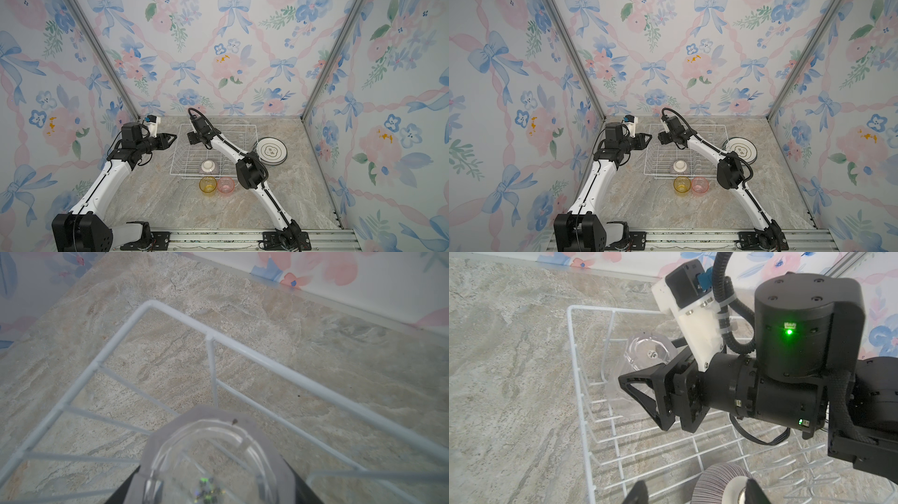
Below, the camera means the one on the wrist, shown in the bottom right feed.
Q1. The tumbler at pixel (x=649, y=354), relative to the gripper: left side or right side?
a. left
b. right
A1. a. left

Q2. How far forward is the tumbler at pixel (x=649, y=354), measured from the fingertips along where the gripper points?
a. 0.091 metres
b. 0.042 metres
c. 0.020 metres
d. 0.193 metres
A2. d. 0.193 metres

